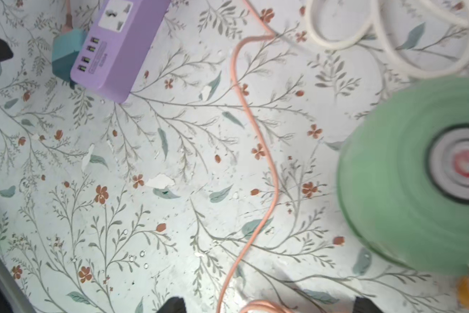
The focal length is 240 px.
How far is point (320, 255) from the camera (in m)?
0.204
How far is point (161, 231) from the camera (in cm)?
23.9
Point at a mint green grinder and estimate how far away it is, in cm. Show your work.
Position in the image: (449, 174)
Opposite edges: (453, 77), (453, 274)
Span in the image = 274 - 77 = 197 px
True span ≈ 7.3 cm
Depth = focal length * true span / span in the image = 240 * 7.3 / 197 = 8.9 cm
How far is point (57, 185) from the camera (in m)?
0.276
